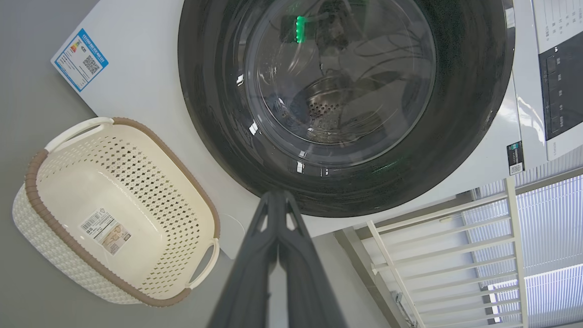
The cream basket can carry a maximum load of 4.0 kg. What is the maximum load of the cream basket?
The cream basket's maximum load is 4.0 kg.
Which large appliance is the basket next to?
The washing machine
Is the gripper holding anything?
No, the gripper does not appear to be holding anything.
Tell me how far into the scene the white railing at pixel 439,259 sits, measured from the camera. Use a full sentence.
From the lens, the white railing at pixel 439,259 is about 140.4 cm away.
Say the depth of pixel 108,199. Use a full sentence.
In camera coordinates, pixel 108,199 has a depth of 43.3 cm.
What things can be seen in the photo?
A front-loading washing machine, a cream basket with a brown rim, a white railing, window blinds and a dark gripper are in view.
